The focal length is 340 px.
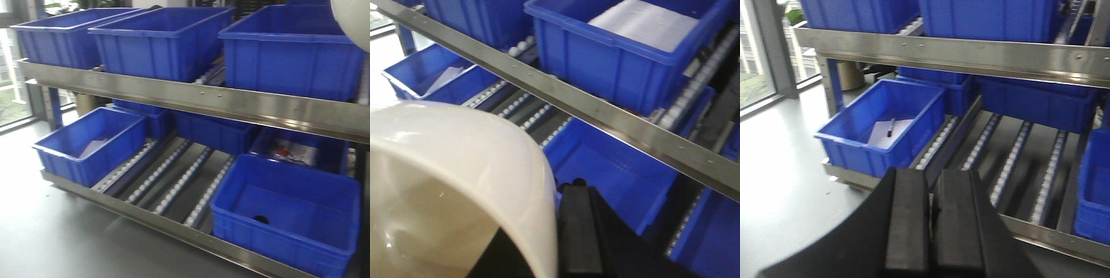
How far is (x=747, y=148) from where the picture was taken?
180.5 centimetres

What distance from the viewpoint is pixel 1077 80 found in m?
0.813

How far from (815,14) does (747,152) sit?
0.988 m

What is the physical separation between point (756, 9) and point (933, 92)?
1.514 metres

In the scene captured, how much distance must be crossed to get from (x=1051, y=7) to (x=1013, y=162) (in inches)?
25.87

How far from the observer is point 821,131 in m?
1.326

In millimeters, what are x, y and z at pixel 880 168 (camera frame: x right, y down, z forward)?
(-160, 107, 1251)

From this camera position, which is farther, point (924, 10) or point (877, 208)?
point (924, 10)

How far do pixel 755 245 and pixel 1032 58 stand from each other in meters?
1.093

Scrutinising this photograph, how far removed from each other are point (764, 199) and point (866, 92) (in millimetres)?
613

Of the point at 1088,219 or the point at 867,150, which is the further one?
the point at 867,150

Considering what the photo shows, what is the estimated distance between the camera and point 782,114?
228.2 centimetres

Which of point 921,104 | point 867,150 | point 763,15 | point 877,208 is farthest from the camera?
point 763,15

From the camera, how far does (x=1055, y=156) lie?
1316 millimetres

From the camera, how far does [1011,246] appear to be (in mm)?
83

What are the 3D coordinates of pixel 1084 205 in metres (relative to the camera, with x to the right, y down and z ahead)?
(0.429, 0.178, 0.952)

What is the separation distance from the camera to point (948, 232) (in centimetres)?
8.7

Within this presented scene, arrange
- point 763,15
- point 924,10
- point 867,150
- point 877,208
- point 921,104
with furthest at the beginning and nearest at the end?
point 763,15 > point 921,104 > point 867,150 > point 924,10 > point 877,208

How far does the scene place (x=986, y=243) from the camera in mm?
83

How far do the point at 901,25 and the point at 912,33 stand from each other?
7.4 centimetres

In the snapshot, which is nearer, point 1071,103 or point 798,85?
point 1071,103

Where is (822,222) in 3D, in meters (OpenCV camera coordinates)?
(-0.383, 0.309, 1.308)

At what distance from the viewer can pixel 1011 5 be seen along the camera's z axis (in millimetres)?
795
